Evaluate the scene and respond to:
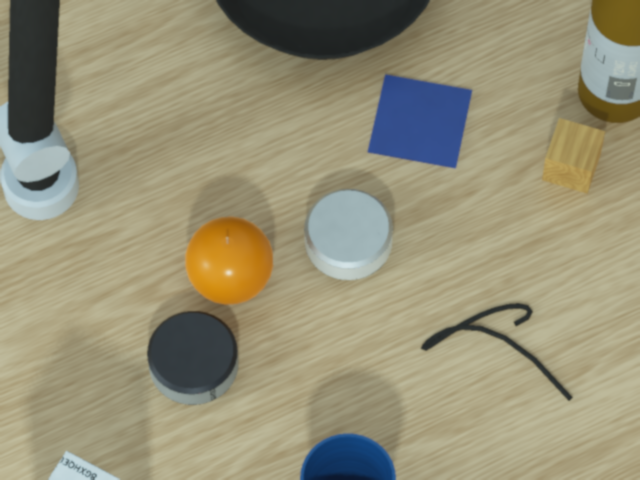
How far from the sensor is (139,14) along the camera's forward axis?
2546 mm

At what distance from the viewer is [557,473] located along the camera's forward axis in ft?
7.630

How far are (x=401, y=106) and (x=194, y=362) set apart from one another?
352 mm

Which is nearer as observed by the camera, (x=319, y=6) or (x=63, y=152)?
(x=63, y=152)

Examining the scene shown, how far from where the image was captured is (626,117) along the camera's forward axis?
97.54 inches

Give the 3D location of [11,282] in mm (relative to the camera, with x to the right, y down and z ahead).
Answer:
(-297, 41, 2416)

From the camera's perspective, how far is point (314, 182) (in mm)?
2461

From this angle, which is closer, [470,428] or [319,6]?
[470,428]

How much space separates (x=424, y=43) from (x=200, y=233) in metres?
0.334

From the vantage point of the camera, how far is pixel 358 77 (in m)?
2.512

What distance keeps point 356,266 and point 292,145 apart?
0.163 m

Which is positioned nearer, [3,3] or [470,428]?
[470,428]

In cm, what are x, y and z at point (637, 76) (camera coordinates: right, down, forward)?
(30.5, -15.7, 240.5)

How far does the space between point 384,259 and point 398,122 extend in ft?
0.512

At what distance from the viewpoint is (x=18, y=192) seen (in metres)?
2.420

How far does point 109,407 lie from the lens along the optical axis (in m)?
2.359

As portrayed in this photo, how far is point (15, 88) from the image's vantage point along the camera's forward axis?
226.3 cm

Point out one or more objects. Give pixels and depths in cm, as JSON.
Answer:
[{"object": "can", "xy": [193, 357], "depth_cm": 234.2}]
